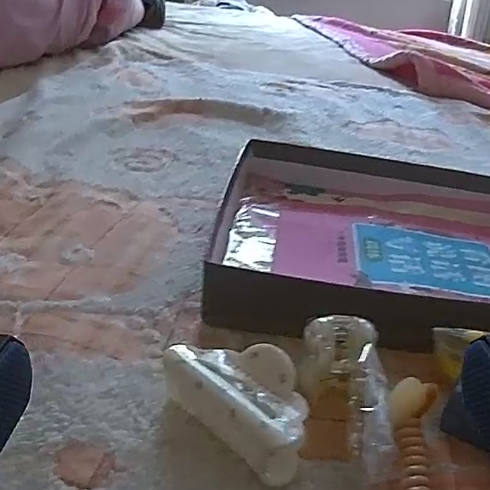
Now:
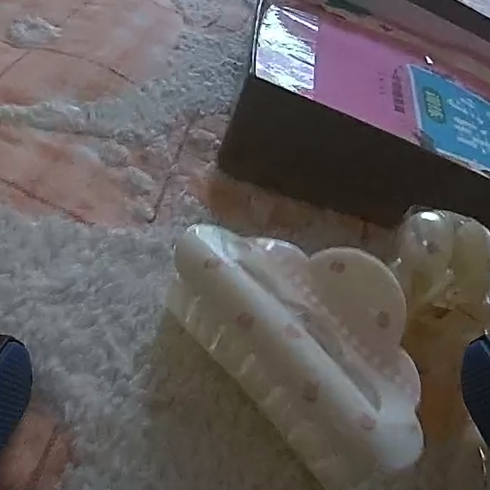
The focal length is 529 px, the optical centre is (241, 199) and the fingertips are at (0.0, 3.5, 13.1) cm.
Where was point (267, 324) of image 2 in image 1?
[209, 386]
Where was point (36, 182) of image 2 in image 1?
[89, 341]
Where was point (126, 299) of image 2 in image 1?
[145, 394]
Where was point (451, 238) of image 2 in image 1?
[335, 329]
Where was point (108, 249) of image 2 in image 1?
[133, 371]
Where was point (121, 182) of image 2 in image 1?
[140, 337]
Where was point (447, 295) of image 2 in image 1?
[339, 364]
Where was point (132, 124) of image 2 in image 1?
[146, 304]
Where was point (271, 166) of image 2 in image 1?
[237, 316]
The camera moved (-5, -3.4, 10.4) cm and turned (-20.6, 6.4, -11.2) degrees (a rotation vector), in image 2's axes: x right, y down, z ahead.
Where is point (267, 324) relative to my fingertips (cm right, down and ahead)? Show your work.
Same point in image 1: (209, 386)
Lens distortion: too large to triangulate
Estimated depth: about 11.6 cm
Right of the camera = (x - centre x) * depth / focal length = (267 - 241) * 11.6 / 529 = 0.6 cm
Down from the camera = (y - centre y) * depth / focal length = (324 - 199) * 11.6 / 529 = 2.7 cm
From the fingertips = (right, down, depth) - fingertips = (0.6, 2.7, 11.6) - (0.0, 3.5, 13.1) = (0.6, -0.8, -1.5) cm
Would closing now pinch that exact spot? maybe
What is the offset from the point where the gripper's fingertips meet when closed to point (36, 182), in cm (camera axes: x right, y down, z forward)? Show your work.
Same point in image 1: (89, 341)
Lens distortion: too large to triangulate
Estimated depth: about 15.5 cm
Right of the camera: about -6.4 cm
Down from the camera: about -0.5 cm
From the fingertips = (right, down, depth) - fingertips = (-6.4, -0.5, 15.5) - (0.0, 3.5, 13.1) = (-6.4, -4.0, 2.4) cm
Would closing now pinch that exact spot? no
